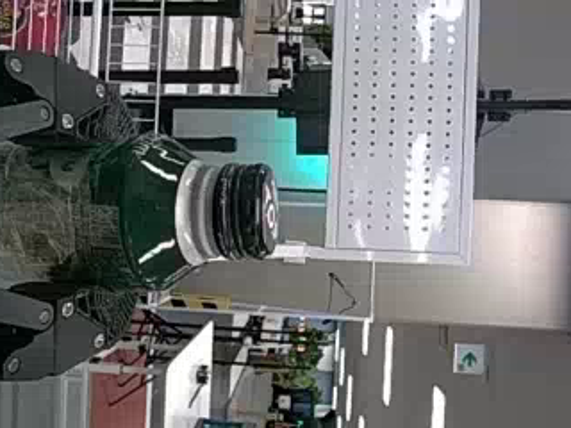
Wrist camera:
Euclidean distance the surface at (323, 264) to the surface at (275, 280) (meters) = 0.284
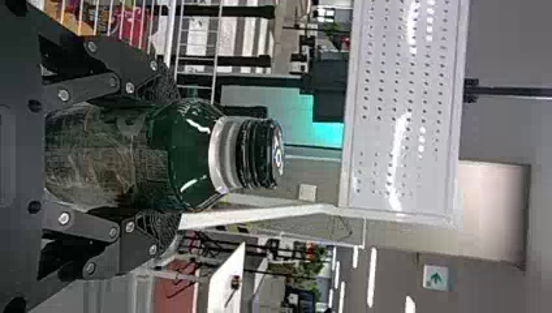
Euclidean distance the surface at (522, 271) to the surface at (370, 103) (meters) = 2.280
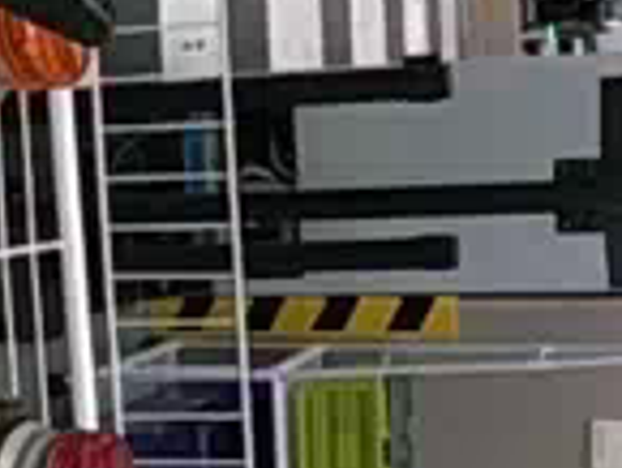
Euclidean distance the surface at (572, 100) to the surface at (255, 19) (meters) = 0.739
